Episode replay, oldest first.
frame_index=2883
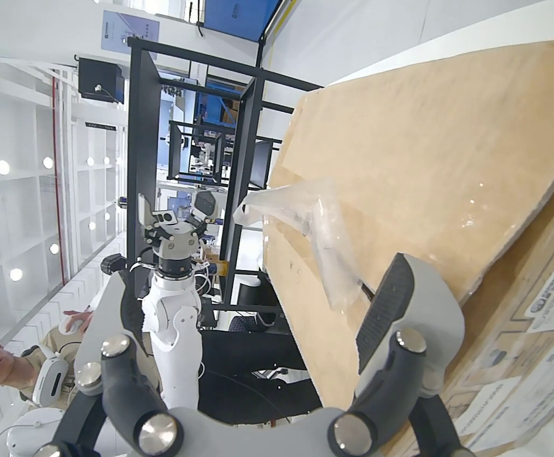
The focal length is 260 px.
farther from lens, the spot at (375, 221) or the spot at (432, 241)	The spot at (375, 221)
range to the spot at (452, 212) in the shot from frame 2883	11.7 cm
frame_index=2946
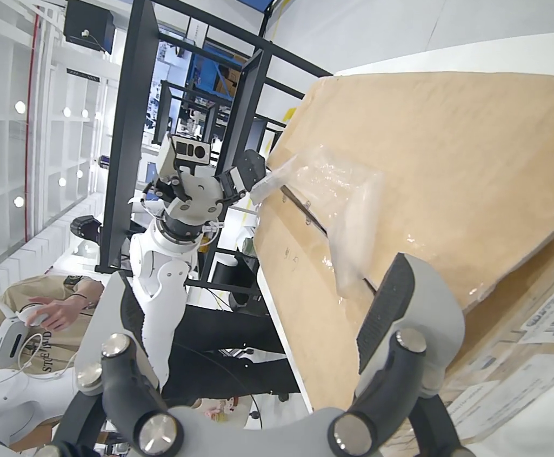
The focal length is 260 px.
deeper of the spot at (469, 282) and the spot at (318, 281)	The spot at (318, 281)
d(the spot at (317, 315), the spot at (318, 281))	2.7 cm
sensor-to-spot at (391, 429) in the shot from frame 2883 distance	6.2 cm
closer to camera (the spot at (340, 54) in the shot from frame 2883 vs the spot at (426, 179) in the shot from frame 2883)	The spot at (426, 179) in the shot from frame 2883
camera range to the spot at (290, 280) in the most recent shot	26.5 cm
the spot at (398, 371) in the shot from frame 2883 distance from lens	6.8 cm
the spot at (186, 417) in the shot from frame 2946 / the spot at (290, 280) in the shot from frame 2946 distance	20.7 cm
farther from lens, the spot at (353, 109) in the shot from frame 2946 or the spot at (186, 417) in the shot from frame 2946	The spot at (353, 109) in the shot from frame 2946
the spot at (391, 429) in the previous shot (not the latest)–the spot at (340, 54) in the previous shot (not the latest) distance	217.3 cm
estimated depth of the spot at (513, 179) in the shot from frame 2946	10.9 cm
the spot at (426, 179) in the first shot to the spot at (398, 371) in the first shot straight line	10.0 cm
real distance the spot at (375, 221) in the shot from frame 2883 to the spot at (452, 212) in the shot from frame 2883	4.9 cm
